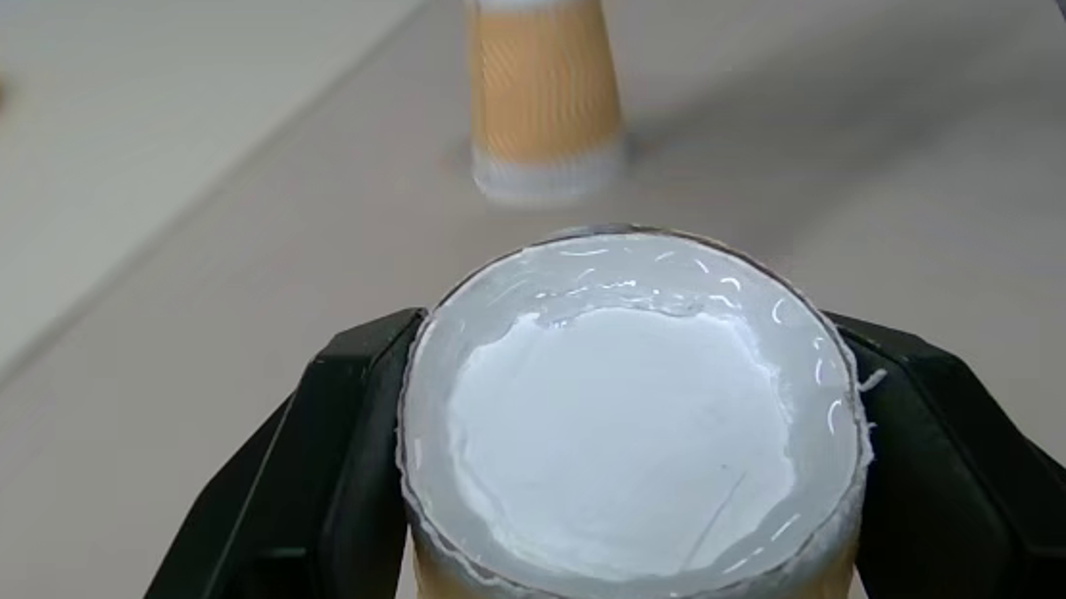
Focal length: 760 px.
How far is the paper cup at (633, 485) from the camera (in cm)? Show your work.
Physical span ≈ 4.4 cm
Endpoints: (403, 483), (862, 488)
Span in the image = √((862 - 403)² + (488 - 483)²) = 459 px
Depth = focal length × physical span / span in the image = 760 × 4.4 / 459 = 7.3 cm
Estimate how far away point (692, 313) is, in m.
0.090
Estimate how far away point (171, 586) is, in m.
0.060
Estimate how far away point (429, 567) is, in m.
0.074
